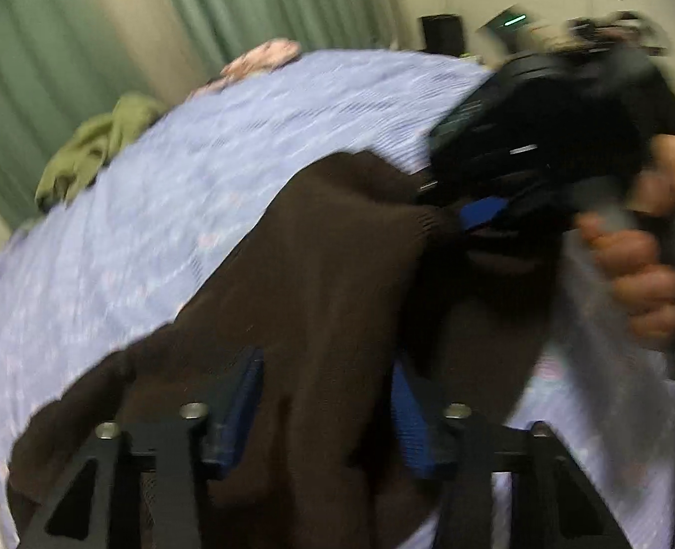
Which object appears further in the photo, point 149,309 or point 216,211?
point 216,211

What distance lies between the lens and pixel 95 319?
242 mm

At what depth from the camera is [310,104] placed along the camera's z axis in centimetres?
45.3

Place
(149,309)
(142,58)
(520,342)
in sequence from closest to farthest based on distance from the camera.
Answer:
(520,342) < (149,309) < (142,58)

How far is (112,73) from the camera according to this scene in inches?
44.51

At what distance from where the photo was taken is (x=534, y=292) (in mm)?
158

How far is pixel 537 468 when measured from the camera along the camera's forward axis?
0.168 feet

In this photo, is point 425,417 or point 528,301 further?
point 528,301

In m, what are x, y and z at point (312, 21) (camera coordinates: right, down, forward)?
(-0.144, -1.717, 1.545)

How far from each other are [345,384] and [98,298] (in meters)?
0.308

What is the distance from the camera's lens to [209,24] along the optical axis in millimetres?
1256

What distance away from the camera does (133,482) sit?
0.172 feet

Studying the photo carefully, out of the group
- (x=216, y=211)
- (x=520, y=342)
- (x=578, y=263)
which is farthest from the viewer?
(x=216, y=211)

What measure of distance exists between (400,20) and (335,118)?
232.1 centimetres

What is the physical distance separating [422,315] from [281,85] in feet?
2.336

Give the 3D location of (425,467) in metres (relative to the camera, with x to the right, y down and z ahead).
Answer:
(0.022, 0.047, 0.062)

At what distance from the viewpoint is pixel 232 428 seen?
69 mm

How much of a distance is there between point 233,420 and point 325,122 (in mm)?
404

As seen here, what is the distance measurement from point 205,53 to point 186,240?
1819 millimetres

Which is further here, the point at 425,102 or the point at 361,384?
the point at 425,102

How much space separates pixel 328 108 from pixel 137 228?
324 mm

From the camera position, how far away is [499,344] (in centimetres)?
14.1

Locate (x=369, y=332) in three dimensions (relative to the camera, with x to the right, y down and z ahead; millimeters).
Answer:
(12, 21, 110)
